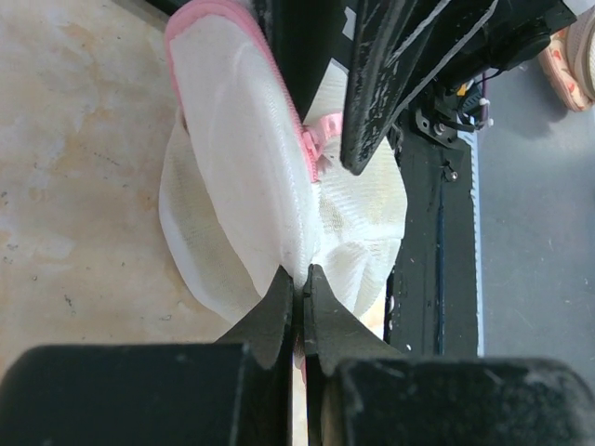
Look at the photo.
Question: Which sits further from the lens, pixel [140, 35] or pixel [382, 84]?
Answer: Pixel [140, 35].

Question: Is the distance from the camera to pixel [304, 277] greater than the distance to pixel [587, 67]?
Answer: No.

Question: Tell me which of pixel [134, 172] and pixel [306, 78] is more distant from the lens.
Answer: Pixel [134, 172].

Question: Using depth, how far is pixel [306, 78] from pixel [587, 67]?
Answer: 0.680 m.

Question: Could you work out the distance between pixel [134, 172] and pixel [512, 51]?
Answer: 0.352 m.

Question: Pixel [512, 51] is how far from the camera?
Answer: 0.372 m.

